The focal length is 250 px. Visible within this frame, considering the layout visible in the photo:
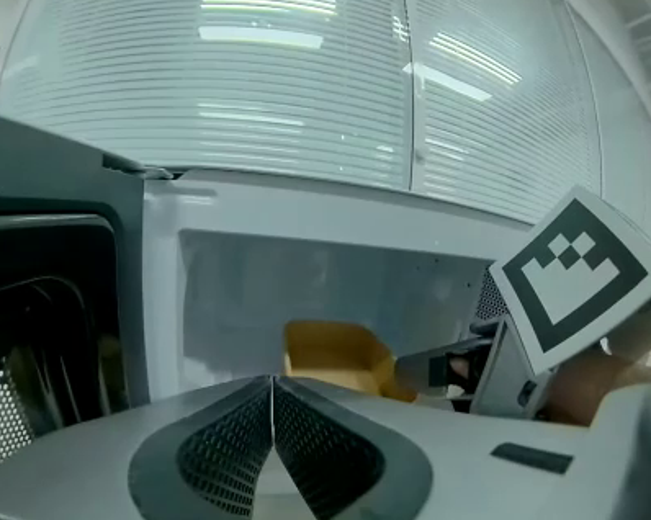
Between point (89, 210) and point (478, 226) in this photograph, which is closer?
point (89, 210)

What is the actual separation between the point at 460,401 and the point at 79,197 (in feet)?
0.70

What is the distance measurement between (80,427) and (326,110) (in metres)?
0.58

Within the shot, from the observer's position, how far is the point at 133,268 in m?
0.08

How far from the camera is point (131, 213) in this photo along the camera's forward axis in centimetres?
7.6

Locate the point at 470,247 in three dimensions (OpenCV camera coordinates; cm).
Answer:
(9.4, -0.7, 15.6)

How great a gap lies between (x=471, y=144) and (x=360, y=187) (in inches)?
24.78

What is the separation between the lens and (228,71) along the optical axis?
0.41 meters

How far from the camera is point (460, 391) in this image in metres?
0.14

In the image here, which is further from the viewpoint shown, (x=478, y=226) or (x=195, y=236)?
(x=478, y=226)

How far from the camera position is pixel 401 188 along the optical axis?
540mm

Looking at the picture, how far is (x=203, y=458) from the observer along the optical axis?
0.06 metres

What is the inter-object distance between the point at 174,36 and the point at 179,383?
66.8cm

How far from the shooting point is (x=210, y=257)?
329mm

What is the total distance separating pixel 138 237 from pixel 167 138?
1.523 ft

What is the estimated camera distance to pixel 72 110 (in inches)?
12.45

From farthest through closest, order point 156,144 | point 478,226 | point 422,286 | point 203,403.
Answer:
point 156,144, point 422,286, point 478,226, point 203,403

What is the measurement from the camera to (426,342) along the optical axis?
323mm

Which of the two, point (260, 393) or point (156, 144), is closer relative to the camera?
point (260, 393)

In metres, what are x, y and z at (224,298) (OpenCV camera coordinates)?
(-0.160, 0.064, 0.372)

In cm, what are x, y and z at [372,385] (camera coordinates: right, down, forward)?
(4.8, 11.9, 22.7)

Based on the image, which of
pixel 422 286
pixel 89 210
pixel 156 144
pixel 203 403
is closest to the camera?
pixel 89 210
